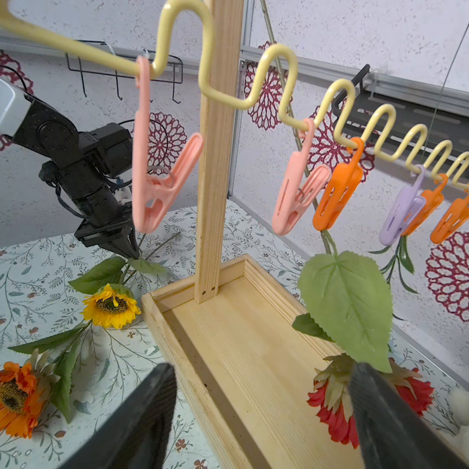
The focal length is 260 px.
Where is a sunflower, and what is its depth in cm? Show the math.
Position in the image: (110, 308)
Edges: (98, 292), (122, 326)
Apparent span = sqrt((122 - 98)**2 + (326 - 292)**2) = 42 px
Actual span ~ 6.8 cm
Distance from the camera = focal length * actual span / apparent span = 260 * 6.8 / 42 = 42.1 cm
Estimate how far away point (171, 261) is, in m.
0.618
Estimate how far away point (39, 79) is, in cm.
53.9
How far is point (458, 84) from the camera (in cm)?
43.0
